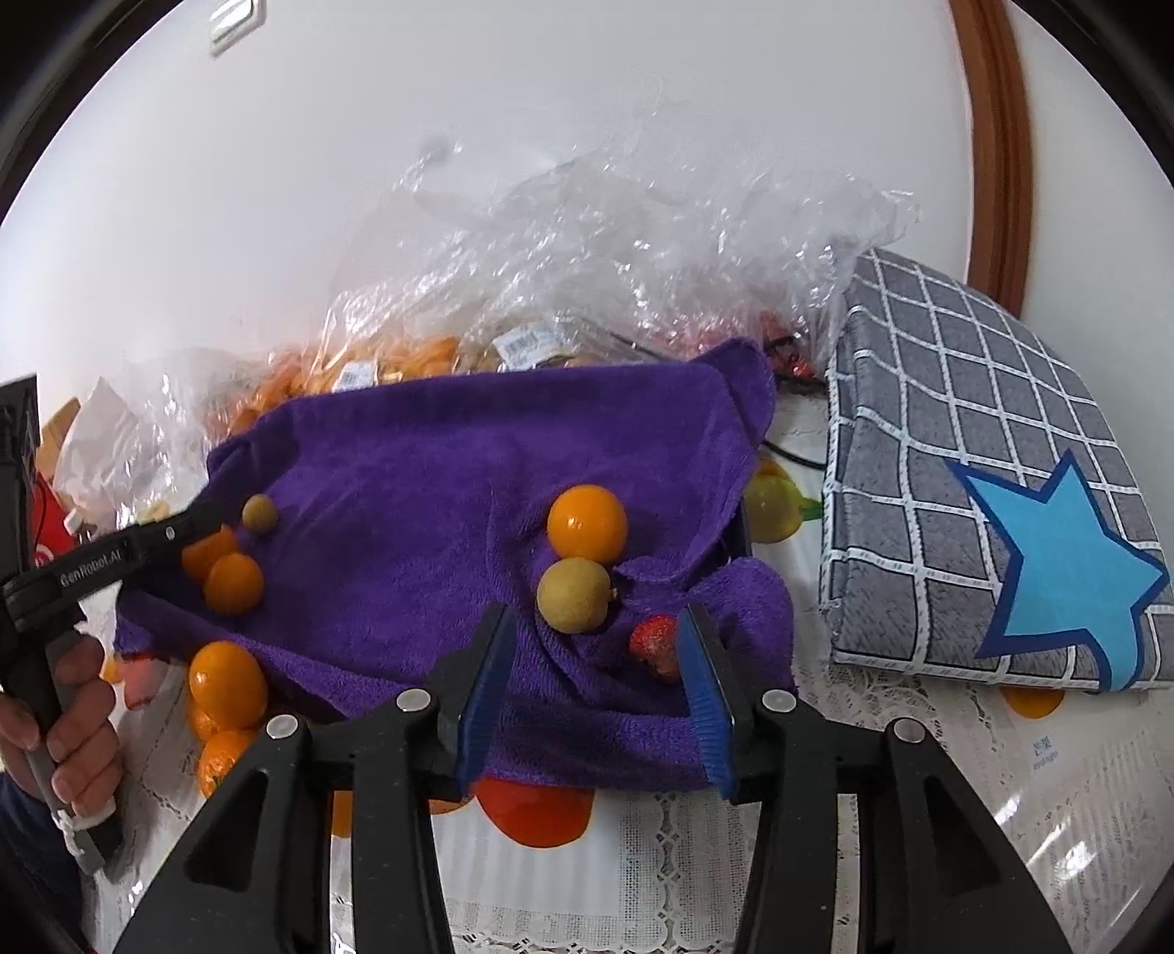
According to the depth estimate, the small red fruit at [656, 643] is 13.9 cm from the camera.
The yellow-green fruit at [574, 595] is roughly 2.6 cm across.
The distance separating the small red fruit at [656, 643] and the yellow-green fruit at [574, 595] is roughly 3.3 cm.
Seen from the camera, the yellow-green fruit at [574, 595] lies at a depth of 15.4 cm.
